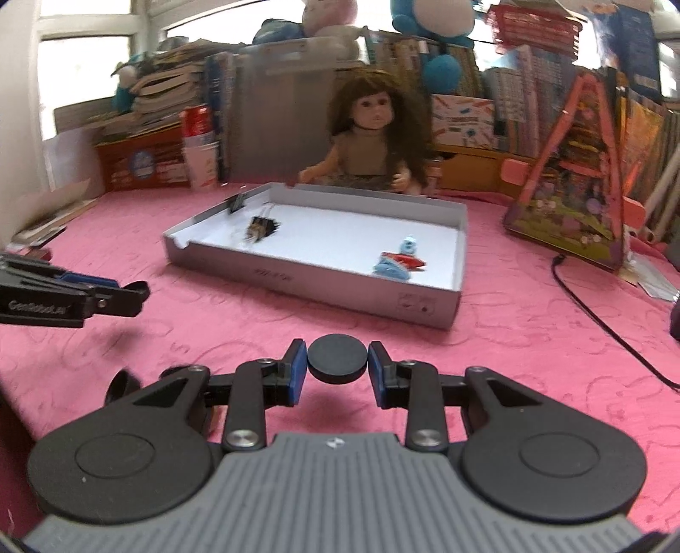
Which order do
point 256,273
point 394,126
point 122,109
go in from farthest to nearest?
point 122,109, point 394,126, point 256,273

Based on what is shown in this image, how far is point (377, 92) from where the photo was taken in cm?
43.3

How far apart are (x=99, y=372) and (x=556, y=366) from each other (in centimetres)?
33.8

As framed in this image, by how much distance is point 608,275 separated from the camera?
0.290 meters

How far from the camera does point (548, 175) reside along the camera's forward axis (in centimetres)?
33.4

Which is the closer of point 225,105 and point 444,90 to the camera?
point 444,90

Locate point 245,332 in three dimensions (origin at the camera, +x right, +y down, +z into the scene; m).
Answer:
(-0.068, 0.047, 0.229)

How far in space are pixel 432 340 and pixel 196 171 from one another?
0.568 meters

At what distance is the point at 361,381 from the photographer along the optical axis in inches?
7.47

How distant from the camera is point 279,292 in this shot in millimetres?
273

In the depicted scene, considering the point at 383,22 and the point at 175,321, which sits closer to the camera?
the point at 175,321

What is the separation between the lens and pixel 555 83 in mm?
429

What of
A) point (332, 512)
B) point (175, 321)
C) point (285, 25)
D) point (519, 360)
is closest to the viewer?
point (332, 512)

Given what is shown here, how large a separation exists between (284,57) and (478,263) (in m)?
0.543

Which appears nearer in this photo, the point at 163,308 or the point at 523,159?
the point at 163,308

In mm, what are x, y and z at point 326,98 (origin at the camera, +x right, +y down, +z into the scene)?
(-18, -334, 550)

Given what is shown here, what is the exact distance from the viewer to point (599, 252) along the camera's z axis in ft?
0.999

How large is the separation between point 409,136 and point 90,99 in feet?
2.932

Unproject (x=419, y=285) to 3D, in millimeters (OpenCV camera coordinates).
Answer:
(59, 10, 219)

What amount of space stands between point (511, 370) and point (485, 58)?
0.656 meters

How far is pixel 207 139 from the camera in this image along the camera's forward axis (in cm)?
56.1

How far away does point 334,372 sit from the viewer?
0.128 m

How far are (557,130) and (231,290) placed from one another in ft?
1.357
